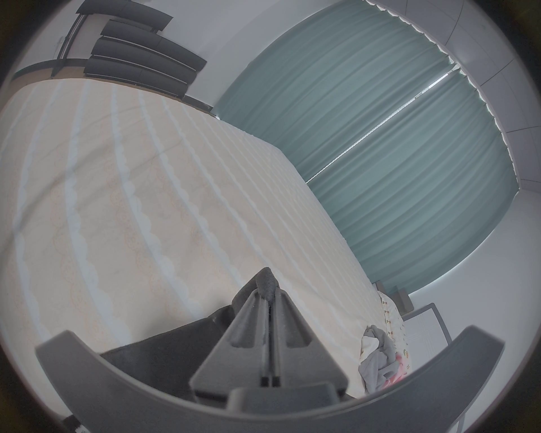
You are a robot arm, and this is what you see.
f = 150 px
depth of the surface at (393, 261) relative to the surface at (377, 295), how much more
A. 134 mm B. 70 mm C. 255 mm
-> C
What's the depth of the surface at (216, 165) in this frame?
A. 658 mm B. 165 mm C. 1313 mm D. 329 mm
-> D
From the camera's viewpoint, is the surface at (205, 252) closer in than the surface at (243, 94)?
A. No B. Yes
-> B
